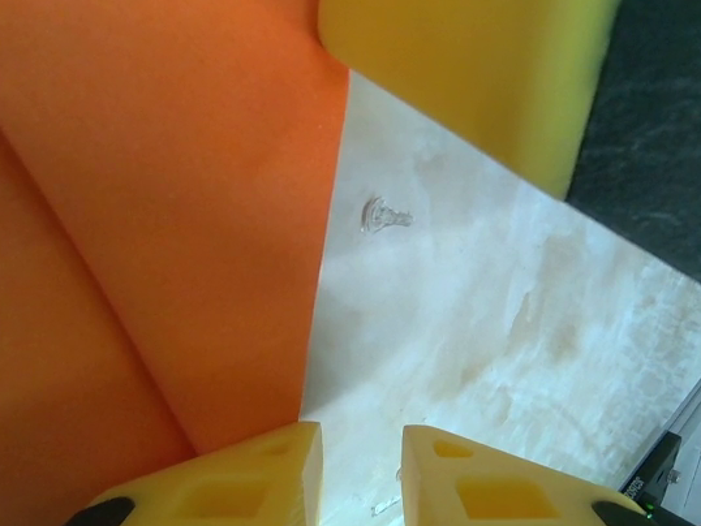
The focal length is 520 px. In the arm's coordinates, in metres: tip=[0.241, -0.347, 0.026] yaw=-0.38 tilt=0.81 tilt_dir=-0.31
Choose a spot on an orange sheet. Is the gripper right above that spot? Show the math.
Orange sheet: pixel (155, 81)
Spot straight below the gripper: (319, 418)
Offset right in the picture ~ -0.024 m
Offset up in the picture ~ 0.064 m
Picture right, in the arm's axes = (cos(yaw), sin(yaw)) = (cos(-0.38), sin(-0.38)) = (0.929, -0.371)
Picture up, in the arm's axes = (-sin(yaw), cos(yaw)) = (0.371, 0.929)
Move = offset right * picture right + offset up * picture up = -0.024 * (0.929, -0.371) + 0.064 * (0.371, 0.929) = (0.001, 0.068) m
New position = tip + move = (0.241, -0.347) + (0.001, 0.068) = (0.242, -0.279) m
Length of the move = sqrt(0.001**2 + 0.068**2) = 0.068 m
Lined up (within 0.02 m)? 0.068 >= 0.02, so no
